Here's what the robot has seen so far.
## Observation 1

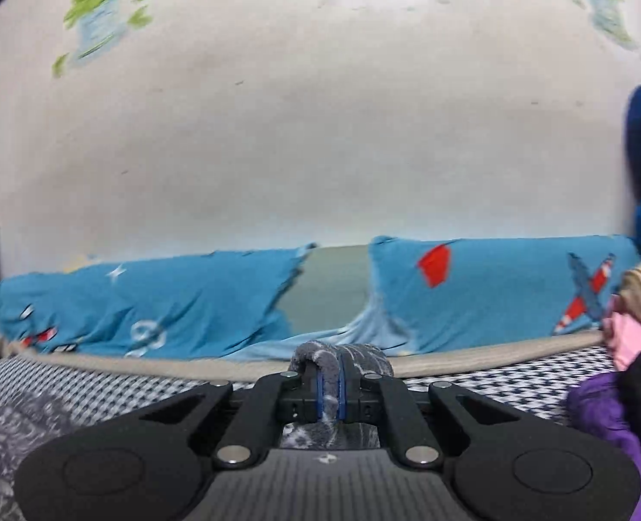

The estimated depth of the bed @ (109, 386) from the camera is 41.9cm.
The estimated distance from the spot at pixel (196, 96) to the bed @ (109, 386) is 52.0cm.
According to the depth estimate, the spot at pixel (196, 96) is 50.0cm from the camera.
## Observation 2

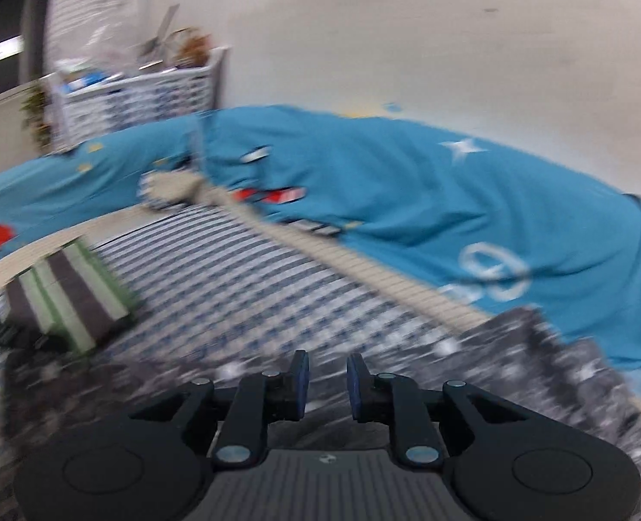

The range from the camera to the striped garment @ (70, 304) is 25.9cm.
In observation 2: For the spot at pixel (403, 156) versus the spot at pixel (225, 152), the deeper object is the spot at pixel (225, 152).
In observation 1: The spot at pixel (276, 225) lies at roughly 53.6cm from the camera.
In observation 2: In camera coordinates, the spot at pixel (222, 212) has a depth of 50.7cm.
